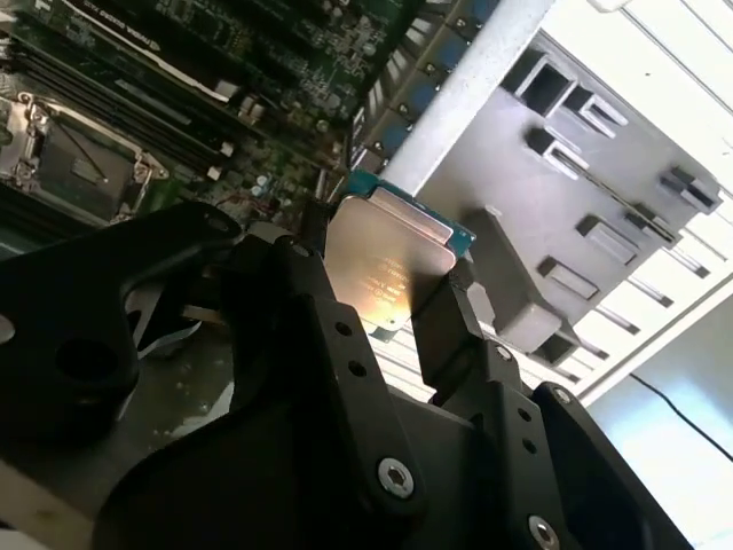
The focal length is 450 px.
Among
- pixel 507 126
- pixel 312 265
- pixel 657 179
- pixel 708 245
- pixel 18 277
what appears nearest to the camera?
pixel 18 277

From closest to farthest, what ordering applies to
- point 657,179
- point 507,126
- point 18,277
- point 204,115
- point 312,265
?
point 18,277 → point 312,265 → point 204,115 → point 507,126 → point 657,179

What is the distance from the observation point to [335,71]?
0.297m

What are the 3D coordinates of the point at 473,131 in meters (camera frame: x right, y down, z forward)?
(0.080, -0.107, 0.337)

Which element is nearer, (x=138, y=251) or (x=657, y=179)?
(x=138, y=251)

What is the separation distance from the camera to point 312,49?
0.290 metres

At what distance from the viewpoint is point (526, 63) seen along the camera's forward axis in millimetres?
288

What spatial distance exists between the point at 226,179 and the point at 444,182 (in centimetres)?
16.7

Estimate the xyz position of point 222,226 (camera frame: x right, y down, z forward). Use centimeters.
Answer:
(-3.4, -1.2, 10.9)

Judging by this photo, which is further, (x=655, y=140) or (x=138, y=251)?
(x=655, y=140)

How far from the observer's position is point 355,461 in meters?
0.061

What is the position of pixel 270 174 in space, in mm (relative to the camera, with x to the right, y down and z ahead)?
(-70, -73, 333)

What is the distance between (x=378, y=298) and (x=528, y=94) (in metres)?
0.231

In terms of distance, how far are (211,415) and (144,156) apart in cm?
18.9

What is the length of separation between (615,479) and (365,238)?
0.297 ft

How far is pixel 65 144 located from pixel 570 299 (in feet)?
1.409

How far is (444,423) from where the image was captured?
0.087 meters

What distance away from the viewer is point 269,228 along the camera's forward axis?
0.126 meters

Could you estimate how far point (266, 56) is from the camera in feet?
0.956

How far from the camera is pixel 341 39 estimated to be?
287 millimetres

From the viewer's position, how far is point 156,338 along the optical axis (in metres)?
0.096

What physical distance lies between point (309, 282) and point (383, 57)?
238mm

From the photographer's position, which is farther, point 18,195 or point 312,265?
point 18,195
